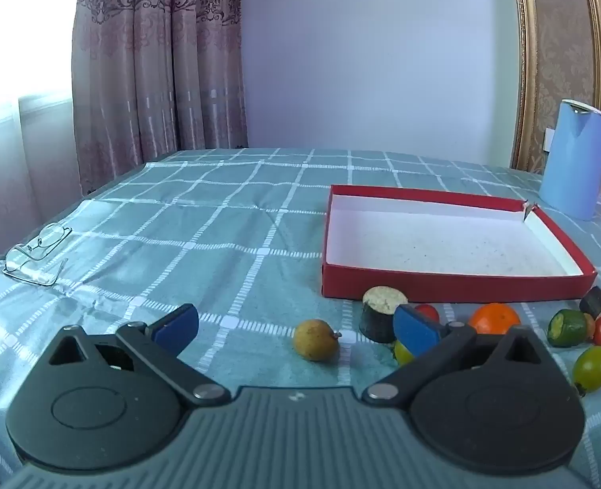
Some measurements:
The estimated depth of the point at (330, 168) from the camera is 56.7 centimeters.
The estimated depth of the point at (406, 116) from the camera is 106.7 centimeters.
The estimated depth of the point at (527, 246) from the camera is 30.9 centimeters.
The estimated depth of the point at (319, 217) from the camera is 38.4 centimeters.
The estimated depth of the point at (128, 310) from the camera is 22.2 centimeters.
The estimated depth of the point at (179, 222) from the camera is 37.1 centimeters.
